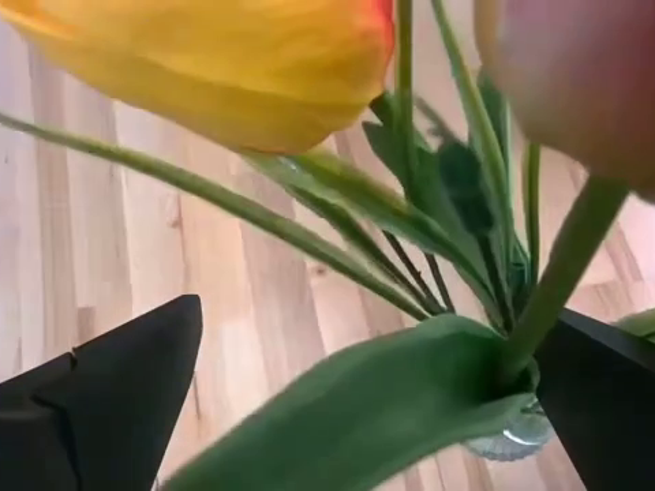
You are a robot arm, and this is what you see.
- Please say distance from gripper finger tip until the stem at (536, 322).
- 37 mm.
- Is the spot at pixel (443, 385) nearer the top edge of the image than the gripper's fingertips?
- No.
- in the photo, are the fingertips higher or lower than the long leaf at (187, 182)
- Lower.
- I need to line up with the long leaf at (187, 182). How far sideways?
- Left: 122 mm.
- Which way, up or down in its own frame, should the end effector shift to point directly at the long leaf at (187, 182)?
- Down.
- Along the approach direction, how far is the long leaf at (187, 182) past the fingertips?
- 255 mm.
